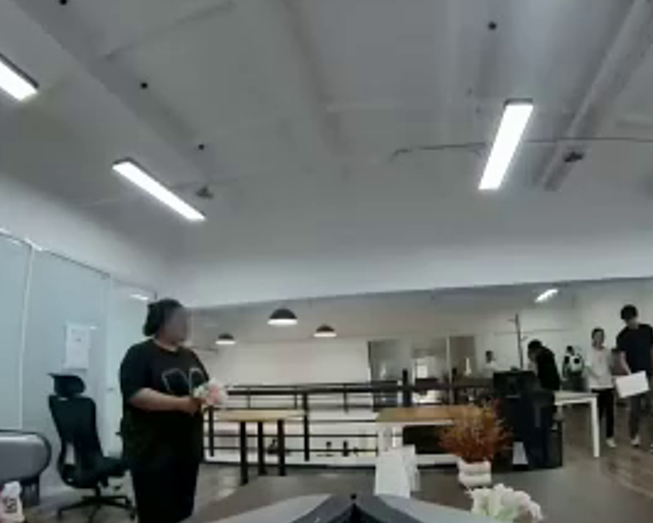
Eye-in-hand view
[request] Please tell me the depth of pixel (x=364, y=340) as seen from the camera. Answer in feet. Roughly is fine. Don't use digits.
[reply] eighteen feet
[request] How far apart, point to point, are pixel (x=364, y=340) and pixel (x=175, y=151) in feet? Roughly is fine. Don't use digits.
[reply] twelve feet
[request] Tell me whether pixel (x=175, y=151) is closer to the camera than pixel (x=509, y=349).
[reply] yes
